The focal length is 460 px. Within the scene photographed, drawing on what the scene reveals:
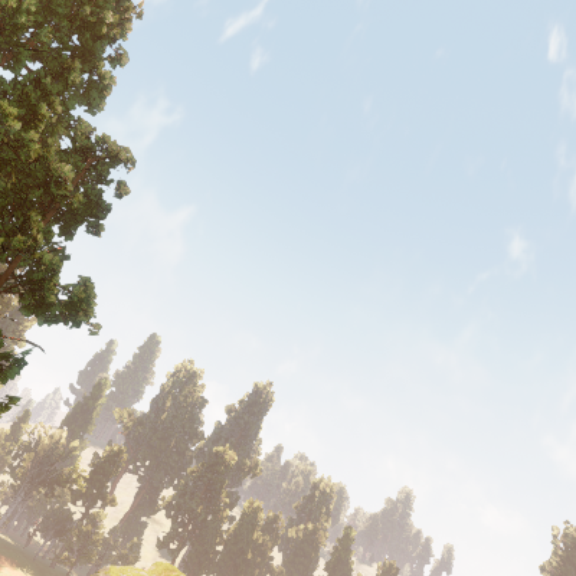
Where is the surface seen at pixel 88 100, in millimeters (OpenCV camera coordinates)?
(-14551, -13449, 32786)

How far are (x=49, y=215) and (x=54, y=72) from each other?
30.2 feet

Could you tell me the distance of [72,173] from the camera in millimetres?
25444

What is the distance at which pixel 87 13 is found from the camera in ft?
101

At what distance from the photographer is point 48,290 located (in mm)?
22320

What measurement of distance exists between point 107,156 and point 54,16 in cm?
842

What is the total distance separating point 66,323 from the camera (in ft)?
84.9

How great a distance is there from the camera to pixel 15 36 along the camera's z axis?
81.4 feet

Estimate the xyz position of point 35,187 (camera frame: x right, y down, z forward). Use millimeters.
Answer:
(-15240, -5934, 26543)

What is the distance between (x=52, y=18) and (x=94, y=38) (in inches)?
154

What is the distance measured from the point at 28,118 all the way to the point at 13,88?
244 cm

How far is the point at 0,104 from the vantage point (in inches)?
874

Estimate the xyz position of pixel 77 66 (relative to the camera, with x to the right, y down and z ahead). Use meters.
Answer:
(-13.17, -13.55, 28.12)

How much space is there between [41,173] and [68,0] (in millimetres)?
12048

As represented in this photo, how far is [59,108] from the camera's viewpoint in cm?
2822

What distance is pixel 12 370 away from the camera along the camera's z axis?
2160cm

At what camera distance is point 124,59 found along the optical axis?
114 feet
